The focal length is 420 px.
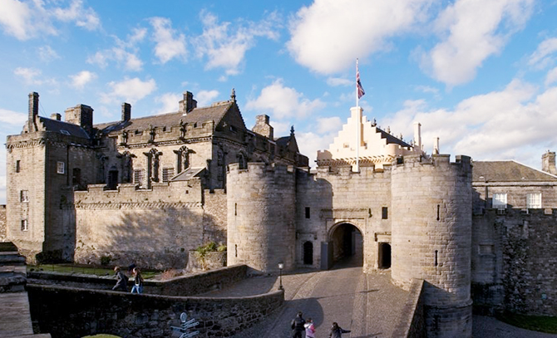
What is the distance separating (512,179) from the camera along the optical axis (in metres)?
31.8

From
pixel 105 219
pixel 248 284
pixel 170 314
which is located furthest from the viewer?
pixel 105 219

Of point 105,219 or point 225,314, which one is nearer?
point 225,314

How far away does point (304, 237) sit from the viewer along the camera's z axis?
23787mm

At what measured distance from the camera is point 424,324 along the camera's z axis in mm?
18089

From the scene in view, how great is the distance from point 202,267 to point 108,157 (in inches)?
627

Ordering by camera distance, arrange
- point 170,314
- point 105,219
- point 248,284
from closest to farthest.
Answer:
1. point 170,314
2. point 248,284
3. point 105,219

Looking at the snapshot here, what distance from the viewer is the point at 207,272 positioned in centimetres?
1900

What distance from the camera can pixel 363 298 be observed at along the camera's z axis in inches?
694

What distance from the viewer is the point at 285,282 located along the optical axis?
20.7 m

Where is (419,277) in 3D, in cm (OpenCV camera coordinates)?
(627, 485, 1872)

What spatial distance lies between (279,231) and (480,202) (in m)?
13.9

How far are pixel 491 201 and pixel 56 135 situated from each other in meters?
33.2

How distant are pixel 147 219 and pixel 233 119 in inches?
409

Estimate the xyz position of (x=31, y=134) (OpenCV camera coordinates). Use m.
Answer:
(-19.32, -2.73, 32.40)

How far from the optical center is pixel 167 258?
1127 inches

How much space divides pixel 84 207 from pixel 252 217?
55.4ft

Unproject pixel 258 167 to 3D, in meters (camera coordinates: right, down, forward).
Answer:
(-1.08, -0.09, 22.18)

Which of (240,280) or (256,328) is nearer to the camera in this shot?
(256,328)

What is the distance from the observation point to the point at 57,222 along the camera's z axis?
3245 centimetres

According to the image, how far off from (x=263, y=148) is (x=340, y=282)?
19.1m

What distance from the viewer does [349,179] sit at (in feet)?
75.3

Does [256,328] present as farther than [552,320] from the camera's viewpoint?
No
